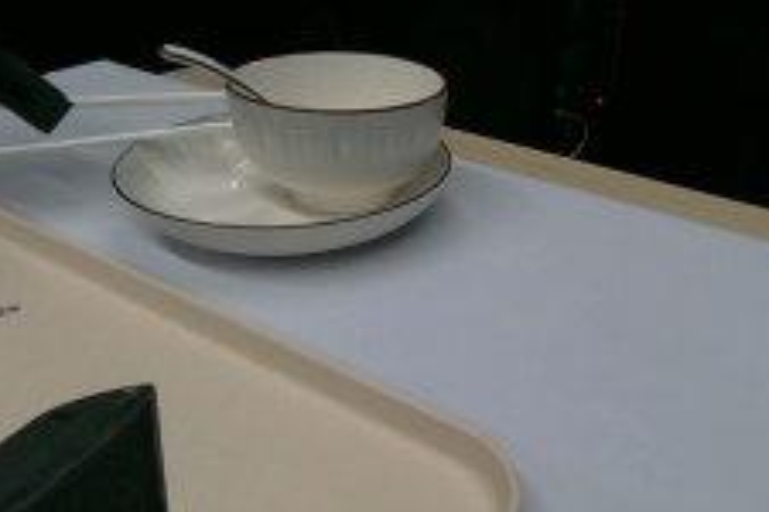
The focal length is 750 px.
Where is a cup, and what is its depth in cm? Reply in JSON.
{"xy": [336, 138], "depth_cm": 35.1}
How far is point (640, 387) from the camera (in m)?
0.295
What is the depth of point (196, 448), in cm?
25.9
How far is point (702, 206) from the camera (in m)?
0.445
